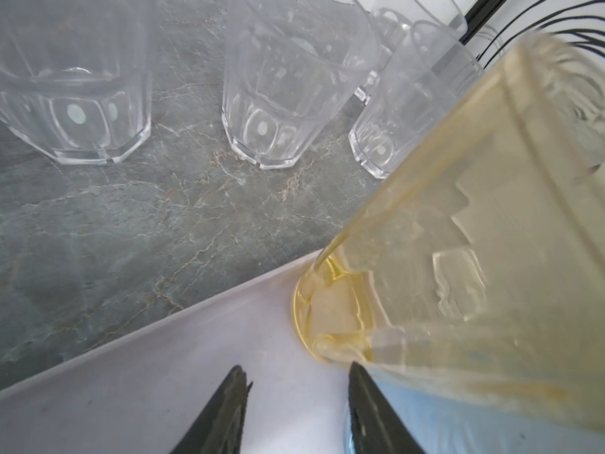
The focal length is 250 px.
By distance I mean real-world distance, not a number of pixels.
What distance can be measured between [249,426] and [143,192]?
0.435 feet

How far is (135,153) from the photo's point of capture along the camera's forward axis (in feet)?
0.508

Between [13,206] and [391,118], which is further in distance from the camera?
[391,118]

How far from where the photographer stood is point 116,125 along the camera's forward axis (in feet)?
0.461

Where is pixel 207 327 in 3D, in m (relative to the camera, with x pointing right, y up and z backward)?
(-0.051, -0.050, -0.134)

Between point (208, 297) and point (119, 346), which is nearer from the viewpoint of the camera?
point (119, 346)

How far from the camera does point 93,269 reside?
124mm

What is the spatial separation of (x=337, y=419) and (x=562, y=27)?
2.130 ft

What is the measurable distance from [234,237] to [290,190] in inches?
2.26

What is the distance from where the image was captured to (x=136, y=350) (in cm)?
11.7

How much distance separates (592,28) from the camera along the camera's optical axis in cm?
40.6

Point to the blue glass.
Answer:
[449,425]

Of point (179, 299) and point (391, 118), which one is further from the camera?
point (391, 118)

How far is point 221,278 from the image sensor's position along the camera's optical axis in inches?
5.82

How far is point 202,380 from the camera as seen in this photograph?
0.406 feet

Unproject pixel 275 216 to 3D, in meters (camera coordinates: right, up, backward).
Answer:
(-0.019, 0.007, -0.180)

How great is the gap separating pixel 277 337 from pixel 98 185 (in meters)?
0.128

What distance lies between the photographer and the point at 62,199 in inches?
5.11
